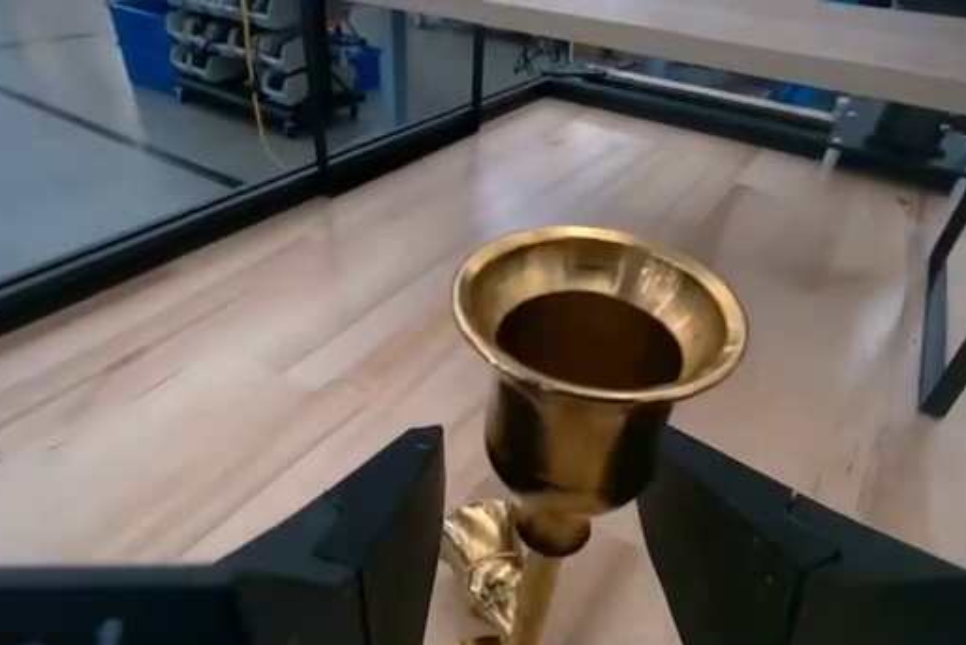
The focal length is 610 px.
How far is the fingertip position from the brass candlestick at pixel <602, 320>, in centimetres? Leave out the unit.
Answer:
3.6
